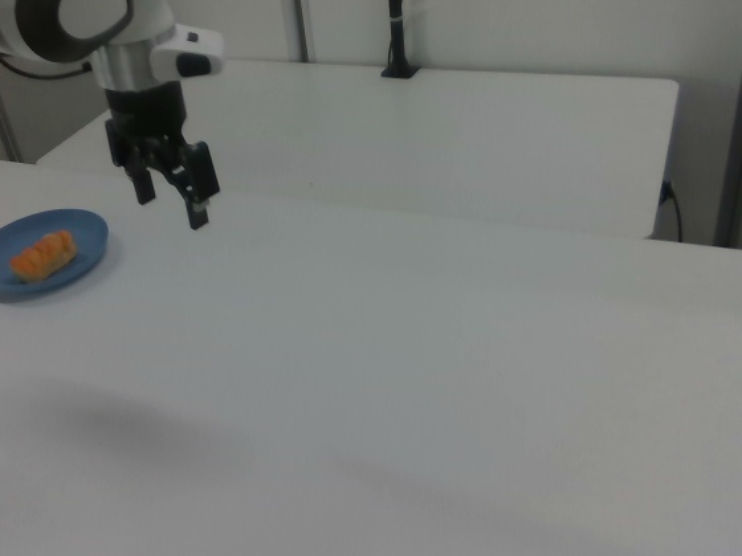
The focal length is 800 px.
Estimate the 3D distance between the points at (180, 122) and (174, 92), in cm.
3.4
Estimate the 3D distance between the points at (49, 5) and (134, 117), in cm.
16.7
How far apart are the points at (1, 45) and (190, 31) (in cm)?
18.4
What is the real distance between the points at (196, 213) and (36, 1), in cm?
28.6
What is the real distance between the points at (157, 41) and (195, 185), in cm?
14.8
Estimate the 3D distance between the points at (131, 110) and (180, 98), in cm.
5.3
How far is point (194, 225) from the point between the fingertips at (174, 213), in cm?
5.1
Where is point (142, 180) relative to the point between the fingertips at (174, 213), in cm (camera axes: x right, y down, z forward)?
-3.7, -3.8, 0.7
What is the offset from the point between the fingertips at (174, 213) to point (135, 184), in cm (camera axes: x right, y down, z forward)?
-4.4, -3.3, 0.3
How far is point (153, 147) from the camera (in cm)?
83.5
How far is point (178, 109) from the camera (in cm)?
80.8
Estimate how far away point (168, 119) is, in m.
0.80
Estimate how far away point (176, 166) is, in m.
0.84
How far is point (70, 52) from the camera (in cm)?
67.3
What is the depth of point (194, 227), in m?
0.86
